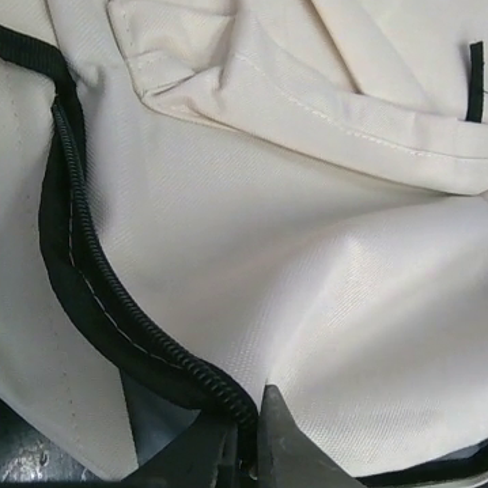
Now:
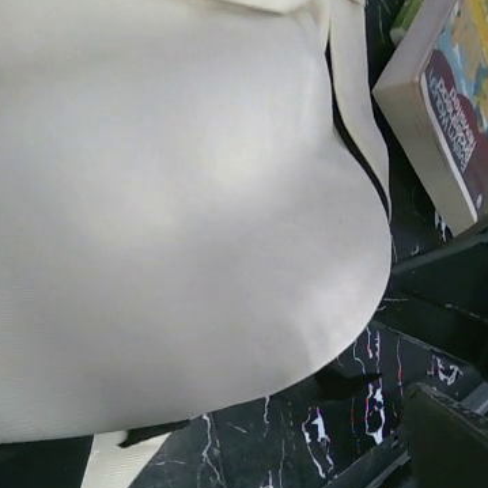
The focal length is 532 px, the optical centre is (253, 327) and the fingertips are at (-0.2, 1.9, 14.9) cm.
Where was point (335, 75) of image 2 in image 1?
out of view
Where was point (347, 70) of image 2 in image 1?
out of view
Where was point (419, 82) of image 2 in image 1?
out of view
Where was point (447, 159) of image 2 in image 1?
out of view
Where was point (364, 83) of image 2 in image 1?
out of view
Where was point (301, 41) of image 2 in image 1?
[487, 210]
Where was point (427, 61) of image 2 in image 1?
out of view
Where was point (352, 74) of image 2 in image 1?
out of view
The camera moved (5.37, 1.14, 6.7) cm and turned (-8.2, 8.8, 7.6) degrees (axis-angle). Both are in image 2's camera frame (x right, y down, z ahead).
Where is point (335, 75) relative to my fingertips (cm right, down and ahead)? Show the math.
Same point in image 1: out of view, so can't triangulate
Estimated depth ~ 27.0 cm
Right of the camera = (x - centre x) * depth / focal length = (335 - 253) * 27.0 / 532 = 4.2 cm
Down from the camera = (y - centre y) * depth / focal length = (75 - 327) * 27.0 / 532 = -12.8 cm
From the fingertips = (right, down, depth) - fingertips = (4.2, -12.8, 27.0) - (-0.2, 1.9, 14.9) = (4.4, -14.7, 12.1) cm
Is that point where the fingertips would close? no
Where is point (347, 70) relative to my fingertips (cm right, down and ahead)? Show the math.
Same point in image 1: out of view, so can't triangulate
Estimated depth ~ 28.0 cm
Right of the camera ~ 5.0 cm
Down from the camera ~ -13.7 cm
From the fingertips = (right, down, depth) - fingertips = (5.0, -13.7, 28.0) - (-0.2, 1.9, 14.9) = (5.2, -15.6, 13.1) cm
Is that point where the fingertips would close? no
